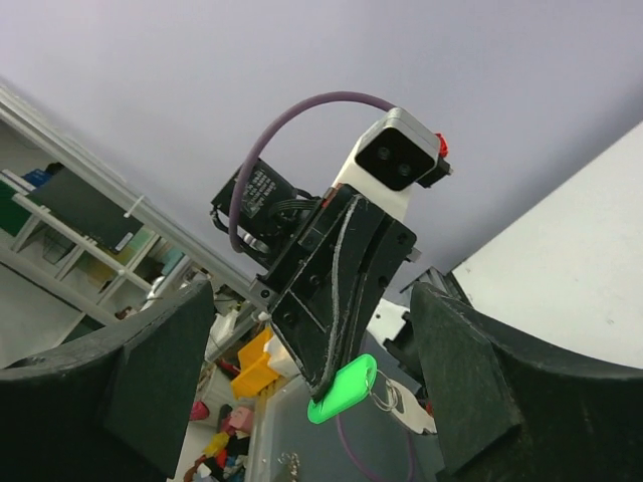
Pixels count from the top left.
Can you measure the point at <515, 159> to the point at <214, 217>?
1) 123.4cm
2) 63.1cm
2) 63.1cm
Could you estimate how far the point at <250, 53> is from the camera?
1) 263.2cm
2) 130.9cm
3) 65.1cm
4) 32.3cm
3) 65.1cm
Could you work out the distance between the point at <209, 189> and the point at <47, 132>?
1) 53.2cm
2) 28.8cm
2) 28.8cm
What distance separates the point at <47, 132> from the camera?
1) 33.0cm
2) 68.1cm
2) 68.1cm
